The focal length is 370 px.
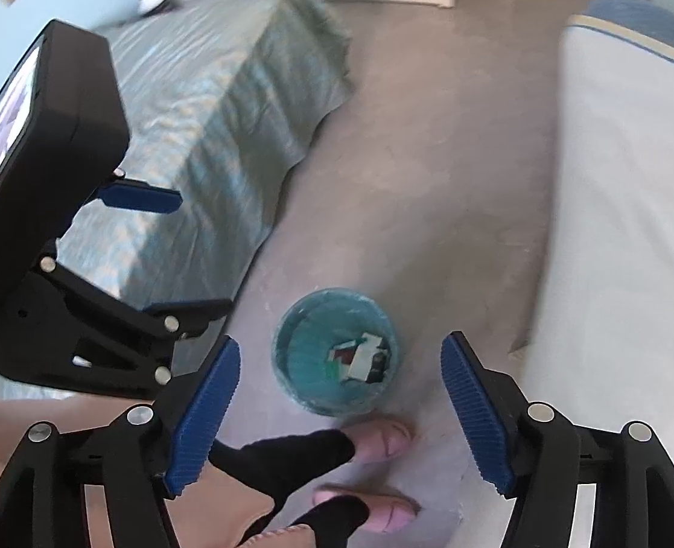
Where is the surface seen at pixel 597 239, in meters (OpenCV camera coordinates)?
(0.152, -0.018, 0.178)

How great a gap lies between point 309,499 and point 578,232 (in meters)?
0.81

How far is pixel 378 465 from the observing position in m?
0.74

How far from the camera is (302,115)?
944mm

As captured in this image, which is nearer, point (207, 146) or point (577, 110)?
point (577, 110)

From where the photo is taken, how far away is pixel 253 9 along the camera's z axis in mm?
807

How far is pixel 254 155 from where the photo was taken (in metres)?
0.85

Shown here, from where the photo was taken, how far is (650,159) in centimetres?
18.0

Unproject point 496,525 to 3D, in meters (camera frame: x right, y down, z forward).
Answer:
(0.083, 0.134, 0.150)

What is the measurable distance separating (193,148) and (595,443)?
77.8 centimetres

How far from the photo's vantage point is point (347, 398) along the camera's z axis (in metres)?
0.77

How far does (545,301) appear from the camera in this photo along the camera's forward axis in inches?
7.04

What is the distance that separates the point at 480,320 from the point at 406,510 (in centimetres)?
46.0

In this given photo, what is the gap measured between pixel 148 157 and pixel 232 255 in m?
0.31

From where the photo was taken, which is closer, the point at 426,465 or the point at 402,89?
the point at 426,465

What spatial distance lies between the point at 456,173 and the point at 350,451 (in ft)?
2.30

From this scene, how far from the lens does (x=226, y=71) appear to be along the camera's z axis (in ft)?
2.43

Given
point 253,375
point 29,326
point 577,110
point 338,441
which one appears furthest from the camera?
point 253,375

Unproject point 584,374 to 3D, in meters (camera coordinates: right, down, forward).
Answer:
(0.132, 0.056, 0.162)

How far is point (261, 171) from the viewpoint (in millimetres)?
886

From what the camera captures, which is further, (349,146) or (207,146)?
(349,146)

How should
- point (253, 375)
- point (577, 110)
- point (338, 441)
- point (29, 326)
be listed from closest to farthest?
point (29, 326) → point (577, 110) → point (338, 441) → point (253, 375)

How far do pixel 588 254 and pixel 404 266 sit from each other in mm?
666
